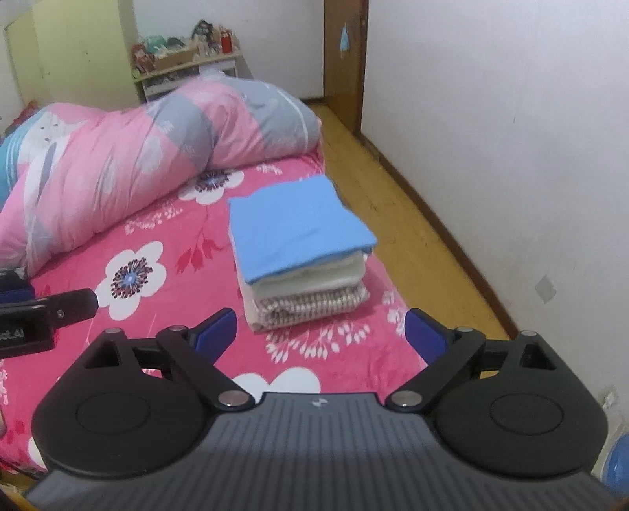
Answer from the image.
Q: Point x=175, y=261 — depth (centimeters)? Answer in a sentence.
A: Point x=175, y=261 lies at roughly 70.7 centimeters from the camera.
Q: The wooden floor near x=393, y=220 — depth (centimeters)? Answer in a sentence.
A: The wooden floor near x=393, y=220 lies at roughly 156.7 centimeters from the camera.
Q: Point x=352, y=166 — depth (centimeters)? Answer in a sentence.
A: Point x=352, y=166 lies at roughly 192.9 centimeters from the camera.
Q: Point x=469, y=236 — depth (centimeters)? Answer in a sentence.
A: Point x=469, y=236 lies at roughly 126.4 centimeters from the camera.
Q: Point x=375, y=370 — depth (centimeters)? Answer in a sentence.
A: Point x=375, y=370 lies at roughly 54.0 centimeters from the camera.
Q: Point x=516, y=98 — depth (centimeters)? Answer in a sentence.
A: Point x=516, y=98 lies at roughly 74.4 centimeters from the camera.
